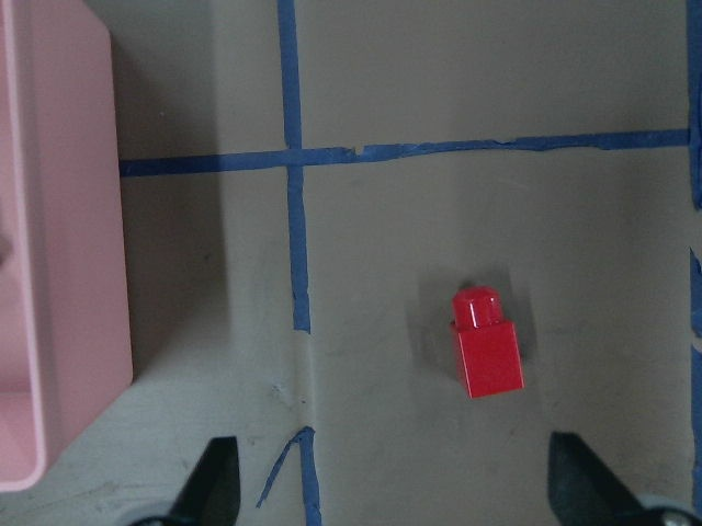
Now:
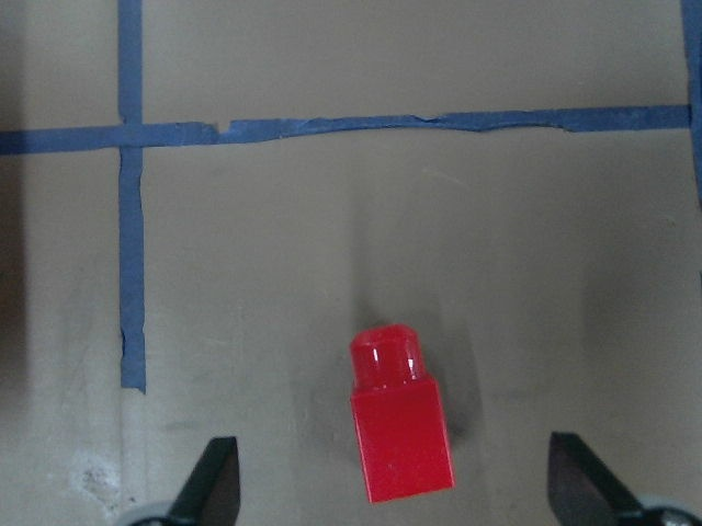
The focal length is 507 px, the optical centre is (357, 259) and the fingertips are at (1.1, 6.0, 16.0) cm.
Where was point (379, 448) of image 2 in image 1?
[475, 365]
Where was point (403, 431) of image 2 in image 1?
[491, 354]
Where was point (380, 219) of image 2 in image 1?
[469, 214]
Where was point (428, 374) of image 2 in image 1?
[505, 319]
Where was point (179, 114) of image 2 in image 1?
[328, 142]
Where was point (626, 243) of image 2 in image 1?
[640, 228]
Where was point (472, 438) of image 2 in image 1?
[530, 360]
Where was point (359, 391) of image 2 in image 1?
[461, 330]
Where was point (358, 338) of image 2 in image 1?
[458, 295]
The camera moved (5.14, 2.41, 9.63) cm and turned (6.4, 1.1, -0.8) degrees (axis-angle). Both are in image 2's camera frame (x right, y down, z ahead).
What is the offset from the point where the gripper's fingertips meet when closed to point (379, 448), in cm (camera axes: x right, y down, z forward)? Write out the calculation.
Match in image 1: (475, 365)
Lens distortion: small
With the camera's turn undone = (475, 365) rotated by (-6.4, -1.1, 0.8) degrees = (466, 427)
Disparity in x = 466 − 379 = 87 px
Pixels from centre = 466 − 357 = 109 px
Depth = (focal length × move right − pixels from centre × move ahead) / disparity = (507 × 5.14 − 109 × 9.63) / 87 = (2605.98 − 1049.67) / 87 = 1556.31 / 87 = 17.9 cm
Right of the camera = (x − centre x) × depth / focal length = (379 − 357) × 17.9 / 507 = 0.8 cm
Down from the camera = (y − centre y) × depth / focal length = (448 − 259) × 17.9 / 507 = 6.7 cm
Offset = (right, down, depth) − fingertips = (0.8, 6.7, 17.9) − (1.1, 6.0, 16.0) = (-0.3, 0.7, 1.9) cm
Would the fingertips close on that exact spot? no
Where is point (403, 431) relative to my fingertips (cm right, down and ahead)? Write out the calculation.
Match in image 1: (491, 354)
Lens distortion: small
With the camera's turn undone = (491, 354) rotated by (-6.4, -1.1, 0.8) degrees = (482, 415)
Disparity in x = 482 − 403 = 79 px
Pixels from centre = 482 − 357 = 125 px
Depth = (focal length × move right − pixels from centre × move ahead) / disparity = (507 × 5.14 − 125 × 9.63) / 79 = (2605.98 − 1203.75) / 79 = 1402.23 / 79 = 17.7 cm
Right of the camera = (x − centre x) × depth / focal length = (403 − 357) × 17.7 / 507 = 1.6 cm
Down from the camera = (y − centre y) × depth / focal length = (431 − 259) × 17.7 / 507 = 6.0 cm
Offset = (right, down, depth) − fingertips = (1.6, 6.0, 17.7) − (1.1, 6.0, 16.0) = (0.5, 0.0, 1.7) cm
Would the fingertips close on that exact spot? no
